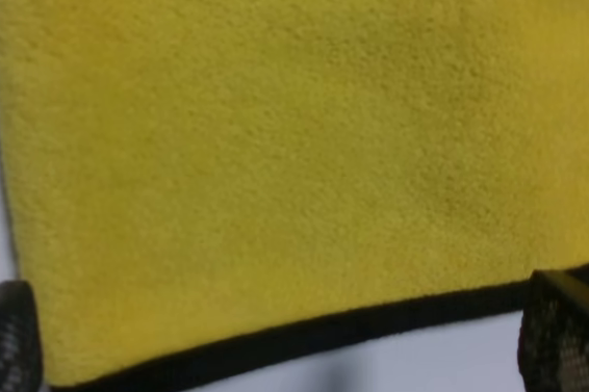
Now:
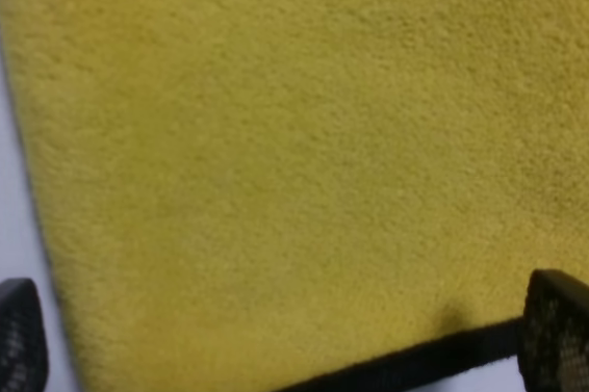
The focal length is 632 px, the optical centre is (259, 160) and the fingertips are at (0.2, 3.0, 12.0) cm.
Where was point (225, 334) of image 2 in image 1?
[161, 294]
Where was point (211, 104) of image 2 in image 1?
[163, 95]
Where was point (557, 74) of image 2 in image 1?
[453, 96]
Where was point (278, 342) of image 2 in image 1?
[206, 304]
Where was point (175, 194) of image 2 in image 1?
[126, 169]
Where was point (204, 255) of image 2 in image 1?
[147, 224]
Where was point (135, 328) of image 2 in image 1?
[83, 281]
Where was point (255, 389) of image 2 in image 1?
[182, 342]
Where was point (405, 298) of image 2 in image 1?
[317, 276]
